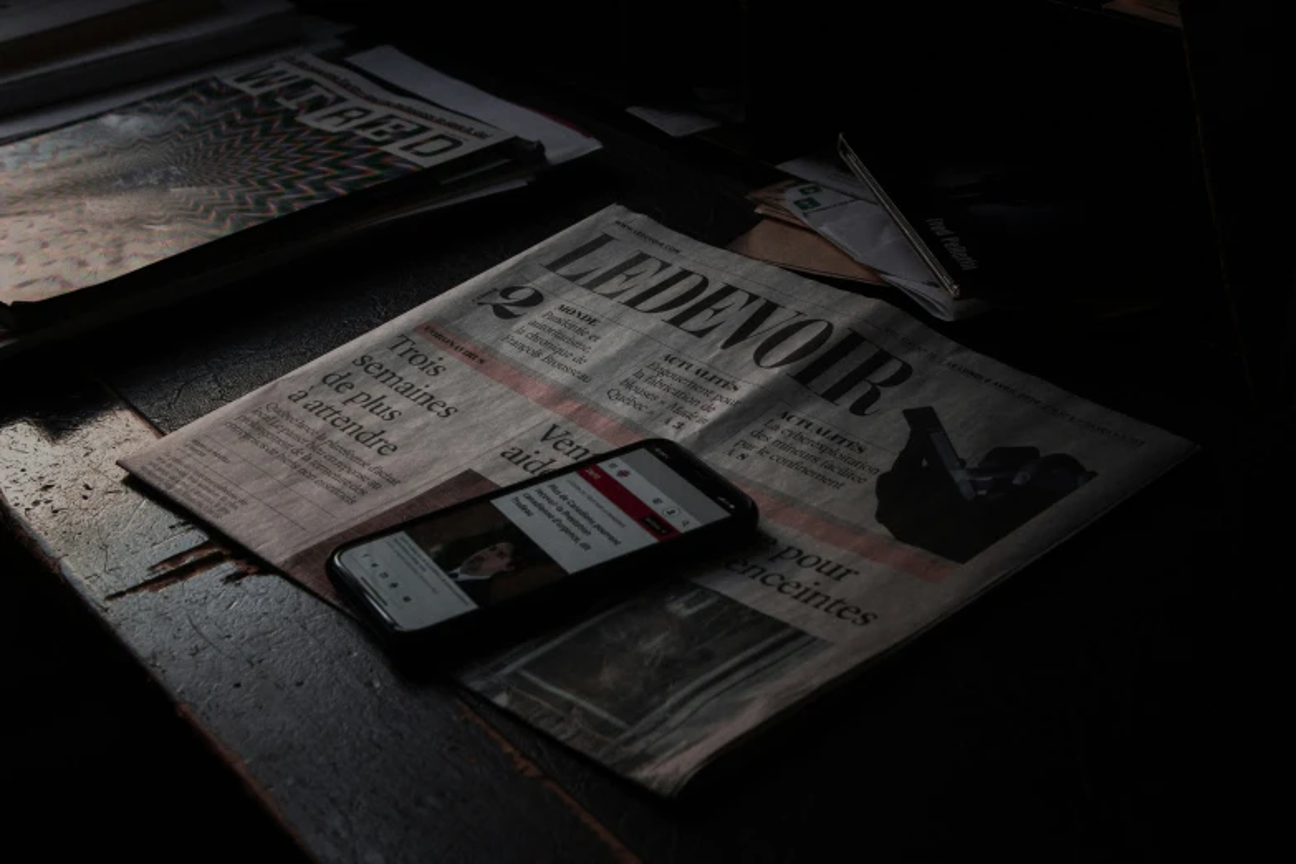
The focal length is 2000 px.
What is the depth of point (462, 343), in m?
0.800
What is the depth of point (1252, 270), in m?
0.752
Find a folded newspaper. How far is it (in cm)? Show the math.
Position in the image: (719, 381)
Edge pixels: (131, 456), (1174, 464)
Apparent size = √((1174 − 131)² + (464 − 456)²) = 1043 px
Physical size ≈ 37.7 cm
Distance = focal length × physical size / apparent size = 2000 × 37.7 / 1043 = 72.3 cm
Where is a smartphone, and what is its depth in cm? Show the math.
Position in the image: (542, 545)
Edge pixels: (353, 598), (737, 489)
Apparent size = √((737 − 353)² + (598 − 489)²) = 399 px
Physical size ≈ 13.3 cm
Distance = focal length × physical size / apparent size = 2000 × 13.3 / 399 = 66.7 cm
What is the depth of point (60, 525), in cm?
70.6
